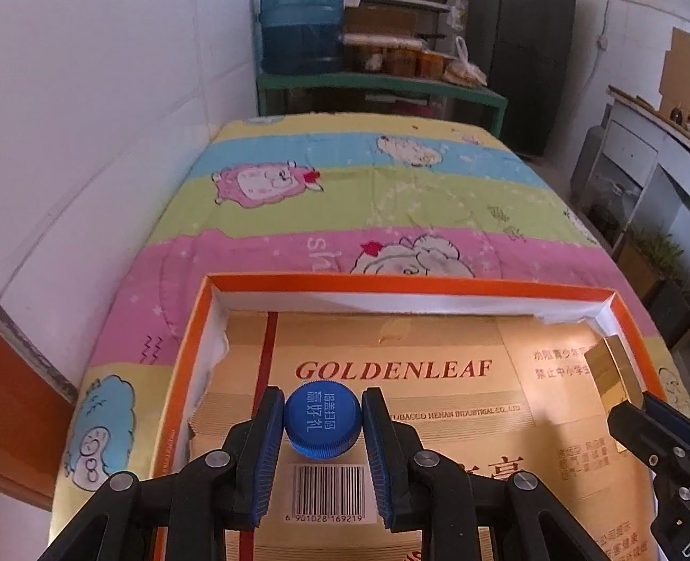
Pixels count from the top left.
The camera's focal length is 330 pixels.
1. What distance is there between the gold cardboard sheet located at column 437, row 372 and the blue bottle cap located at column 322, row 421?
a: 9cm
b: 5cm
c: 17cm
a
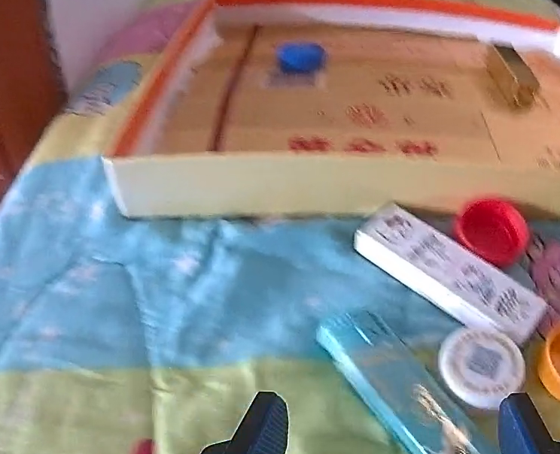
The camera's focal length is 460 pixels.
2. What distance is there between point column 302, row 75 and the teal box located at column 413, row 417?
a: 48cm
b: 22cm
b
